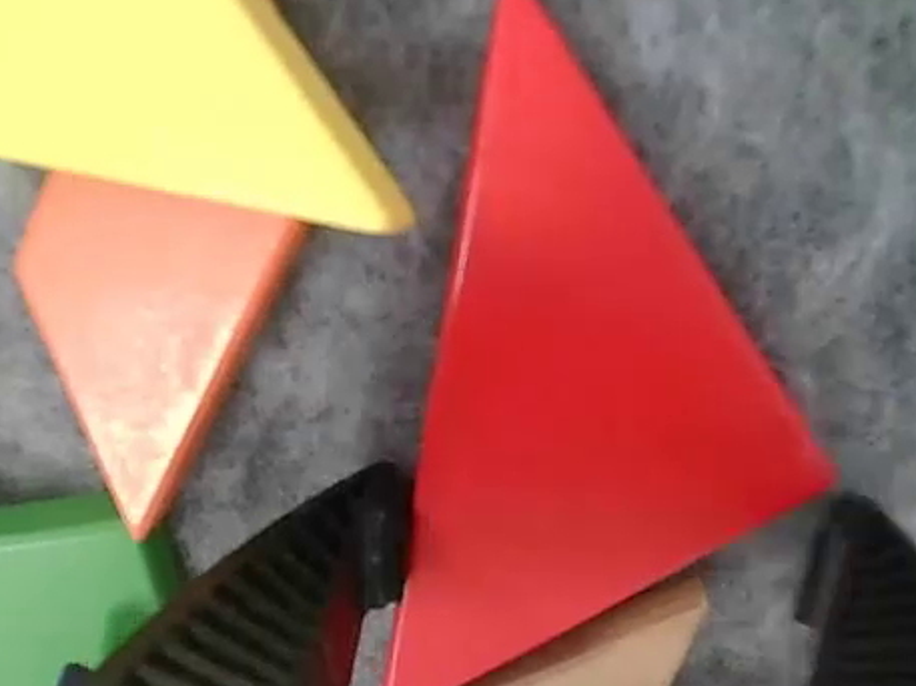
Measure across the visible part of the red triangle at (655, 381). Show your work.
Actual span ≈ 4.1 cm
Edge pixels: (440, 345), (796, 406)
Span in pixels = √((796 - 440)² + (406 - 345)²) = 361 px
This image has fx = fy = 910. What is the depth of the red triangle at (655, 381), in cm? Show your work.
Distance from the camera = focal length · actual span / span in pixels = 910 · 4.1 / 361 = 10.3 cm
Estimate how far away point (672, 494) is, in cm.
10.8
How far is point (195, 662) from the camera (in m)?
0.086
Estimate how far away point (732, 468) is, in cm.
10.6
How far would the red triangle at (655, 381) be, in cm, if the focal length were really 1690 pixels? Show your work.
Distance from the camera = focal length · actual span / span in pixels = 1690 · 4.1 / 361 = 19.2 cm
